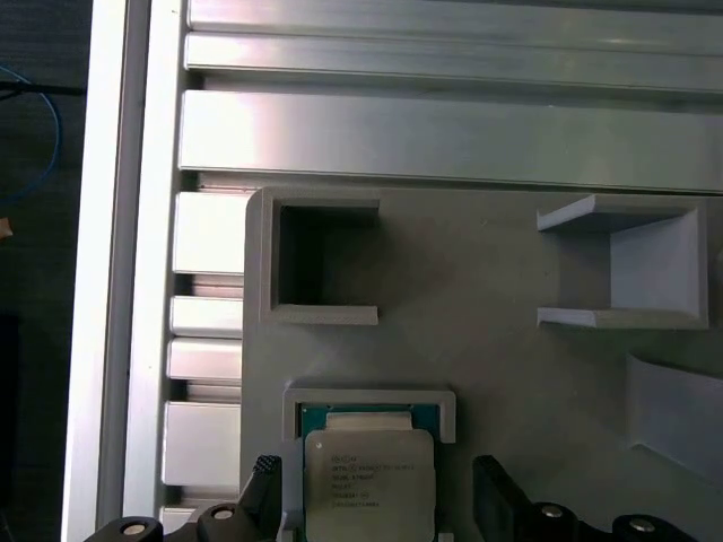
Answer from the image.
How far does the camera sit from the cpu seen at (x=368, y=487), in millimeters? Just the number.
144
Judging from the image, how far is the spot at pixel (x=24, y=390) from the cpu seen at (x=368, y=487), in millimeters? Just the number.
1185
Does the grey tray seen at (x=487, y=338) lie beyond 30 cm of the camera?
no
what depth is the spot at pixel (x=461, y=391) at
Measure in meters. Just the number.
0.162
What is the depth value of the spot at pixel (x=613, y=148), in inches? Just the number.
6.7
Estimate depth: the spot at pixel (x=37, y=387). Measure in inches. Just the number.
40.0
